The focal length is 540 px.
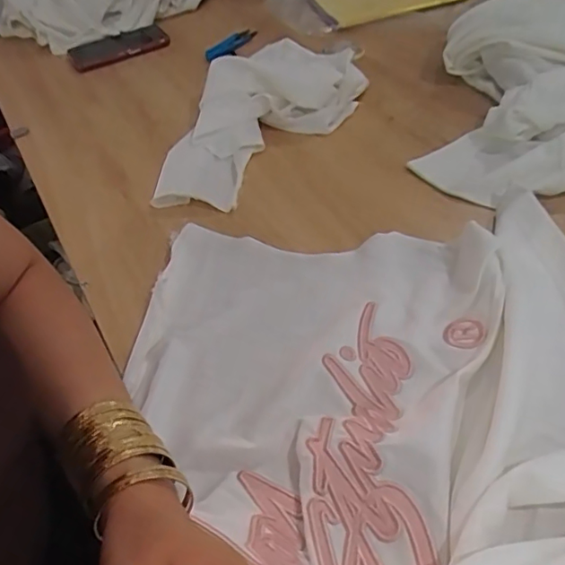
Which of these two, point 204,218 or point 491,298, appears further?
point 204,218

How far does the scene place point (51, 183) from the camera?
2.274 feet

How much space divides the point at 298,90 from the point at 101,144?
0.915 ft

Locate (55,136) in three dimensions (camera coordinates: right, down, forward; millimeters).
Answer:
(-322, -207, 768)

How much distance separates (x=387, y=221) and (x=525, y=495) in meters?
0.32

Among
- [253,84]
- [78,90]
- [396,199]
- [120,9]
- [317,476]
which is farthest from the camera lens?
[120,9]

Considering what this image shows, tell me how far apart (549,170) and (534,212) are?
0.249 feet

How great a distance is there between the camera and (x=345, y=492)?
372 mm

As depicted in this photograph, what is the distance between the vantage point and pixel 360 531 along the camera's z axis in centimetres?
35.6

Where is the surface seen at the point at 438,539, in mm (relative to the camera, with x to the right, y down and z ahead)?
(100, 164, 346)

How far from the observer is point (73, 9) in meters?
0.98

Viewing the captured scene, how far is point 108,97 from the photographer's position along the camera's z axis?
32.97 inches

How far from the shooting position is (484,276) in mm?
491

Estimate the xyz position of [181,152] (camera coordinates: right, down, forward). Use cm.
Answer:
(-13.1, -16.8, 70.3)

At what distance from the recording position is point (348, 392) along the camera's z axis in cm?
44.6

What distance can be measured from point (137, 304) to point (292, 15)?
0.68 meters

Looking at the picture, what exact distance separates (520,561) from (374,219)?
365mm

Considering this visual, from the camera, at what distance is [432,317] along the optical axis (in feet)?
1.60

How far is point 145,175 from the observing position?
0.68 meters

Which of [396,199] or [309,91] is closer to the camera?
[396,199]

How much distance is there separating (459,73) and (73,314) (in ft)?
2.04

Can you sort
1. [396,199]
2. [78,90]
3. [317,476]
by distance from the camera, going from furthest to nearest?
1. [78,90]
2. [396,199]
3. [317,476]

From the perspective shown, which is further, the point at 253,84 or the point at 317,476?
the point at 253,84
